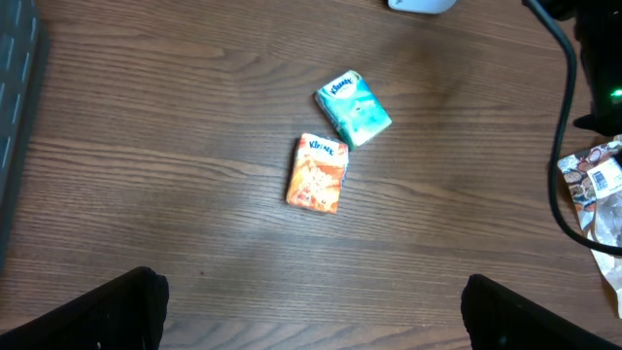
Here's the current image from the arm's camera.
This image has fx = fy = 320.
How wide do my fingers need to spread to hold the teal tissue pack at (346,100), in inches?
I'd put it at 2 in.
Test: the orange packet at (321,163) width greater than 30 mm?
yes
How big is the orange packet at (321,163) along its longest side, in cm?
I'd put the orange packet at (321,163) at 7 cm.
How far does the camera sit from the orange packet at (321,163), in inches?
Roughly 13 in from the viewpoint.
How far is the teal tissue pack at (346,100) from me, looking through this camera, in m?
It's 0.34 m away.
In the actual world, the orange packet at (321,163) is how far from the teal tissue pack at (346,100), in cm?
8 cm or so.
